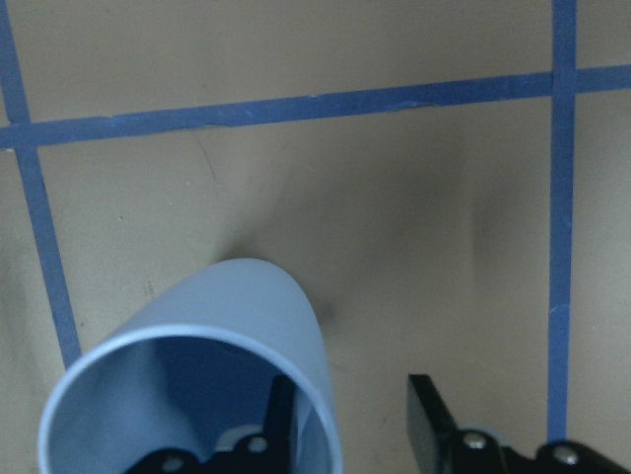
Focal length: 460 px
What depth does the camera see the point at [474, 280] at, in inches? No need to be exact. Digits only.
8
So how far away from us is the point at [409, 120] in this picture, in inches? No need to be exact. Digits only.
8
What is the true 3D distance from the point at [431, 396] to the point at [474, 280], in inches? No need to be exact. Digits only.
3
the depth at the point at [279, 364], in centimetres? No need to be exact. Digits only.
11
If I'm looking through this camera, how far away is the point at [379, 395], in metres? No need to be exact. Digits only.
0.23
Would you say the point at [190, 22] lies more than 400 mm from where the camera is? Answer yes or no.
No
